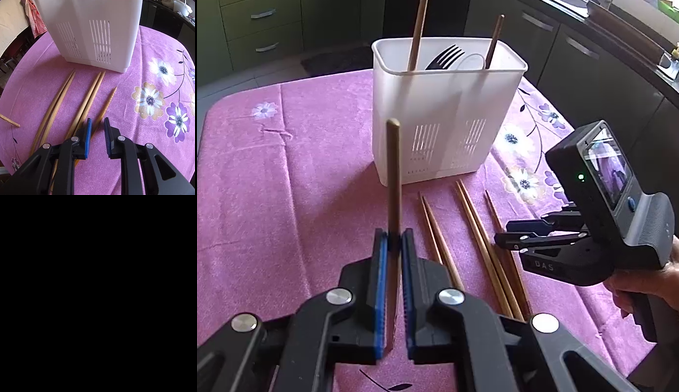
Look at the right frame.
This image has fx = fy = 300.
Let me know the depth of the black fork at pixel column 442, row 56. I'd estimate 28.3 centimeters.
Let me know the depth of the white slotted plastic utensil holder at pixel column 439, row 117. I'd estimate 27.9 centimeters.
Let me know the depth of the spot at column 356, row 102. I'd estimate 42.9 centimeters.
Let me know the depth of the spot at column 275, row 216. I'd estimate 29.4 centimeters.
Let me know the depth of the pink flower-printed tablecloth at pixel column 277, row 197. I'd estimate 30.9 centimeters.
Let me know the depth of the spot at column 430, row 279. I'd estimate 9.4 centimeters.
